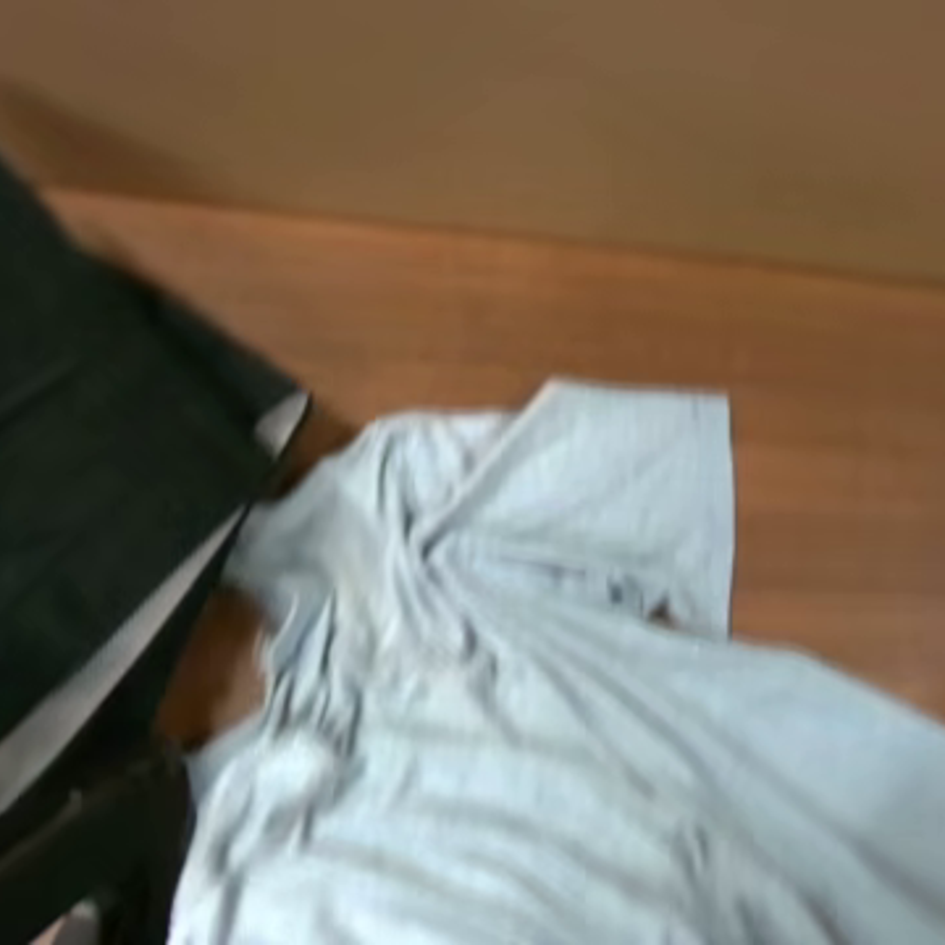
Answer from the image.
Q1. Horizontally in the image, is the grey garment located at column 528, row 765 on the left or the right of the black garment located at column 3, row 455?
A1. right

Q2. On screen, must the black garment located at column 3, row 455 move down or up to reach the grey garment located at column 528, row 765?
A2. down

